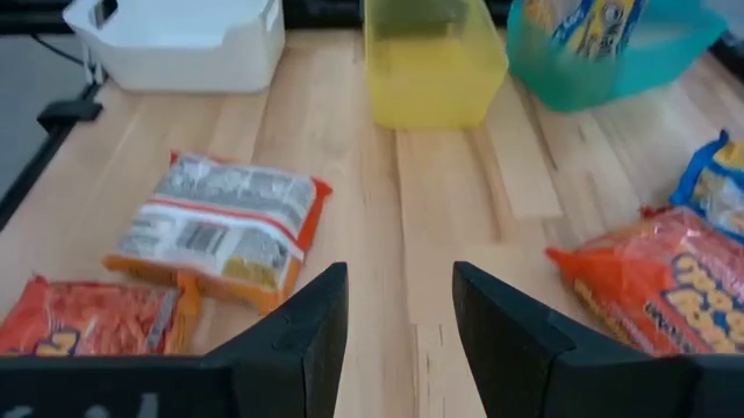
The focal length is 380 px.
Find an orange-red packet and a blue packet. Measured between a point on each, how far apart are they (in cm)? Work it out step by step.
Orange-red packet: pixel (228, 216), depth ≈ 27.0 cm
Blue packet: pixel (709, 192), depth ≈ 29.4 cm
Offset across the image ≈ 36.9 cm
Depth offset = 29.4 - 27.0 = 2.4 cm
Total distance = √(offset across the image² + depth offset²) = √(36.9² + 2.4²) = 37.0 cm
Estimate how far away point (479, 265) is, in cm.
28.4
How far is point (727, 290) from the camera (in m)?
0.23
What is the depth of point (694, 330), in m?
0.21
